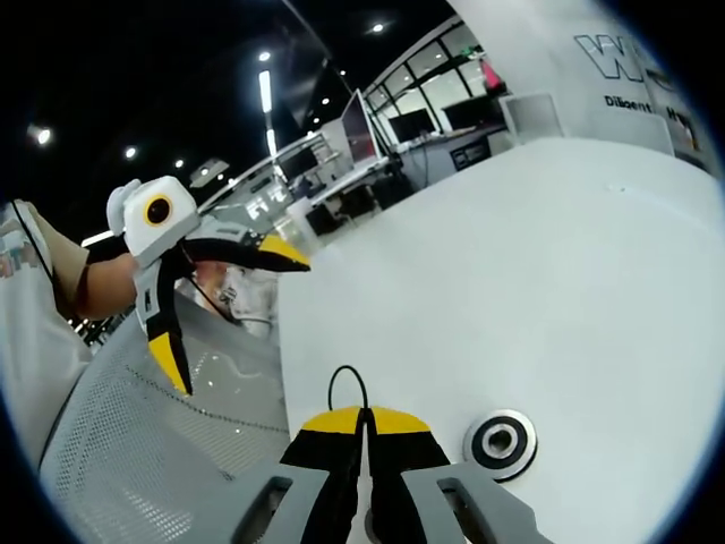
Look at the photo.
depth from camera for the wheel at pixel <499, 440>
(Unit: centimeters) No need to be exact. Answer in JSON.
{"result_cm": 9}
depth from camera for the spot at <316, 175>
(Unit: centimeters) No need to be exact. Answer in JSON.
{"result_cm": 301}
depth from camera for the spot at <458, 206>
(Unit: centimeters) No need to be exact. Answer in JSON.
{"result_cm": 41}
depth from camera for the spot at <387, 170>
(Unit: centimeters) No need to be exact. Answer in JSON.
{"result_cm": 74}
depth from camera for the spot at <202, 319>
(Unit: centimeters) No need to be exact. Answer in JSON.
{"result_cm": 25}
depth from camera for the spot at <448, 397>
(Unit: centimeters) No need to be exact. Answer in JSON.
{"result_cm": 15}
